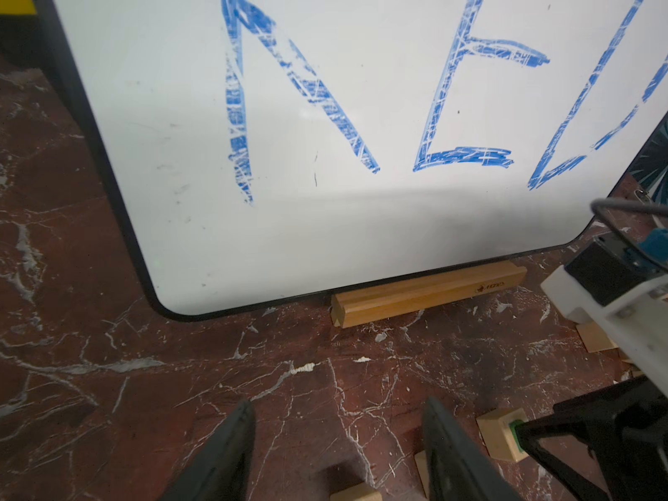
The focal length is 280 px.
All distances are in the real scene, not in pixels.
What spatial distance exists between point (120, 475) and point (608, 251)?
1.051ft

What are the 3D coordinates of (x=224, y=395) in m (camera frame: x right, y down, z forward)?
(-0.084, 0.104, 0.217)

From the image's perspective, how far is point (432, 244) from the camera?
0.23 m

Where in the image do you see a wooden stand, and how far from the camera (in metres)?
(427, 294), 0.232 metres

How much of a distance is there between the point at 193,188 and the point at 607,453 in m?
0.24

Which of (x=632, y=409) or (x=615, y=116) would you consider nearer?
(x=632, y=409)

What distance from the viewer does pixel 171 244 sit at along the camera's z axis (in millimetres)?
152

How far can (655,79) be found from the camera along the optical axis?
21.2 centimetres

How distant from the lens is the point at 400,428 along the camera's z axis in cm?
23.7

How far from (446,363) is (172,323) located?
248 millimetres

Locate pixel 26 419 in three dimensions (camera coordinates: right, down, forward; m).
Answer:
(-0.200, 0.103, 0.185)

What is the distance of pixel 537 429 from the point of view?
0.19 meters

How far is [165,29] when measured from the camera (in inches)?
4.14

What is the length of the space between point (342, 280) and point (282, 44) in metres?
0.14

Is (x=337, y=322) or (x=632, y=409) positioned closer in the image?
(x=632, y=409)

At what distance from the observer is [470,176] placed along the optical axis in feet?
0.66

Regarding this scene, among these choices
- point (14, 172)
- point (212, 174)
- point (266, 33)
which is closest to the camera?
point (266, 33)

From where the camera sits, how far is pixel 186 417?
0.20m
